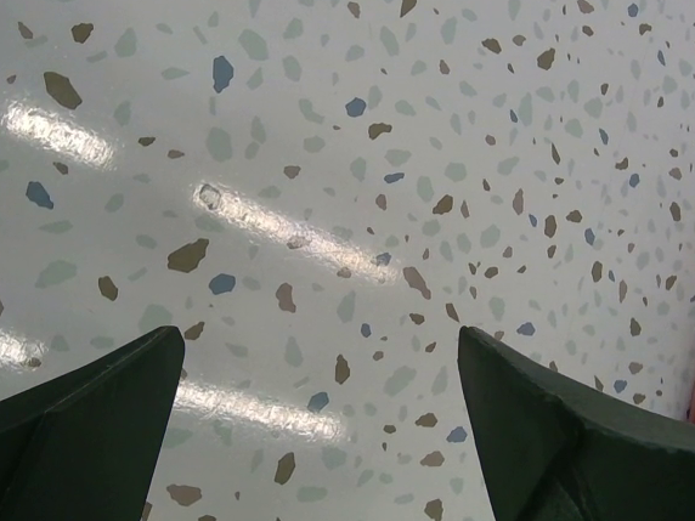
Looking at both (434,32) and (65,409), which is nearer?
(65,409)

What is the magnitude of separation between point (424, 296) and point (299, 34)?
0.195 metres

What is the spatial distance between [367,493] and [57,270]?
241mm

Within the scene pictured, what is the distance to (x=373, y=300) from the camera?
1.063ft

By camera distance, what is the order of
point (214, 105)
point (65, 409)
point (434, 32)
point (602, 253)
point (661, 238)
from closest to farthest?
point (65, 409)
point (214, 105)
point (434, 32)
point (602, 253)
point (661, 238)

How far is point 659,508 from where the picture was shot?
5.7 centimetres

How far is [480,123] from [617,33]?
189 mm

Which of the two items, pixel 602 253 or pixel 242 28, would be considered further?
pixel 602 253

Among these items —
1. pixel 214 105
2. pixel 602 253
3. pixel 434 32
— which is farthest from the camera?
pixel 602 253

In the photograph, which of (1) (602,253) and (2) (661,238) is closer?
(1) (602,253)

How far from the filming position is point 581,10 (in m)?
0.405

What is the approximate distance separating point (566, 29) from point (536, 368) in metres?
0.392

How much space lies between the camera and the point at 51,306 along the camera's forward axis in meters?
0.242

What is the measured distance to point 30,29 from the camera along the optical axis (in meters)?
0.235

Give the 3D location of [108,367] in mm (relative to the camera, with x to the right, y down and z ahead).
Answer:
(-53, 24, 105)

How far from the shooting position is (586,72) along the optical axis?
0.410 meters

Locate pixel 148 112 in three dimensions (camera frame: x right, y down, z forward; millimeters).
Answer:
(-110, -82, 259)

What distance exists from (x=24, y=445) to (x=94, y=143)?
0.702 feet

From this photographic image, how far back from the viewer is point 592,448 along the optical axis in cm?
7.1

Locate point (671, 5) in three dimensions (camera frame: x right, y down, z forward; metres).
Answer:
(0.317, -0.250, 0.459)

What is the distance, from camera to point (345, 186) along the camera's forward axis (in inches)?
12.30

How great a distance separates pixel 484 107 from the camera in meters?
0.361

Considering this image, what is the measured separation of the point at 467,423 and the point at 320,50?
288mm
